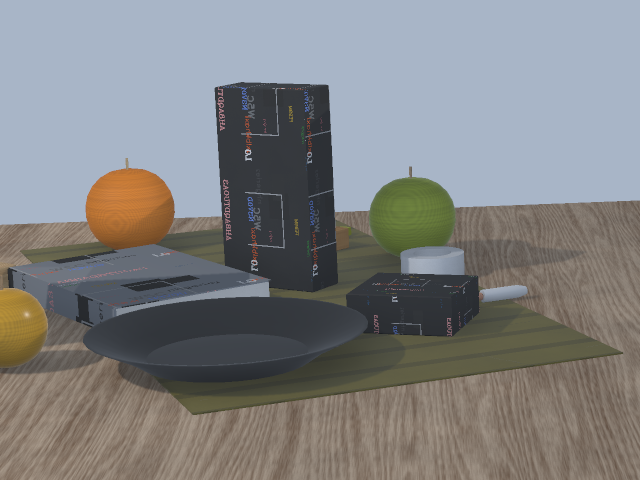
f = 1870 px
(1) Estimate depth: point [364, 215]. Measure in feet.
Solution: 6.1 ft.
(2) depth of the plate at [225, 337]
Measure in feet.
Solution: 4.5 ft.
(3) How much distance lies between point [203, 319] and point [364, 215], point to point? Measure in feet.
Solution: 1.6 ft.
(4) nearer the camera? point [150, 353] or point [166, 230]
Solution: Point [150, 353].
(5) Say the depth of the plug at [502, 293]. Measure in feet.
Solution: 4.8 ft.
